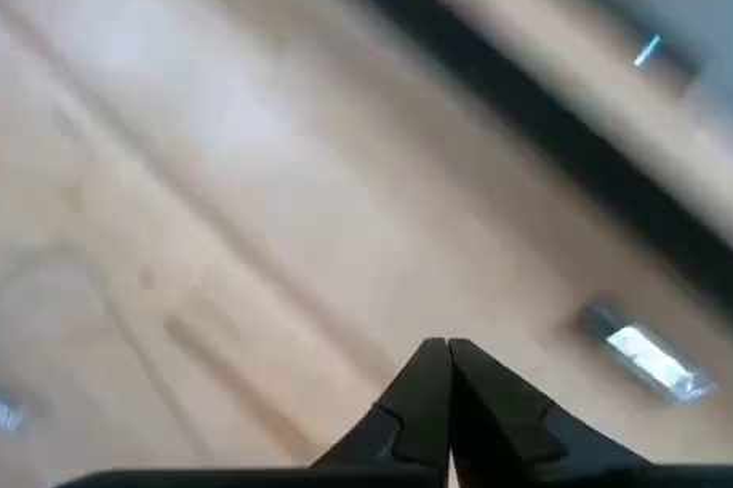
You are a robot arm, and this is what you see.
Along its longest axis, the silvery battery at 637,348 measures 5 centimeters.
